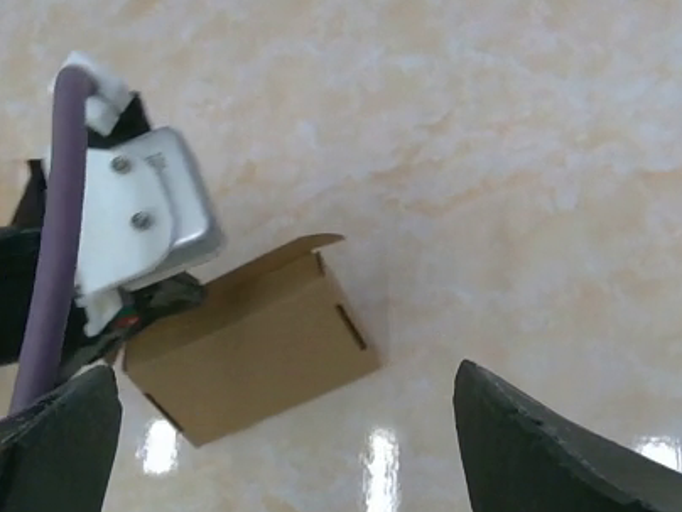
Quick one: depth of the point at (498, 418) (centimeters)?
11.8

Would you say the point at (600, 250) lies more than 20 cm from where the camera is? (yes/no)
yes

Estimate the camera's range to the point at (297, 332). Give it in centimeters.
37.6

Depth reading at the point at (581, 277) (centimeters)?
40.5

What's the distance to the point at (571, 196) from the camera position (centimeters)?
42.3

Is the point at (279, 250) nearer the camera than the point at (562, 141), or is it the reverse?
point at (279, 250)

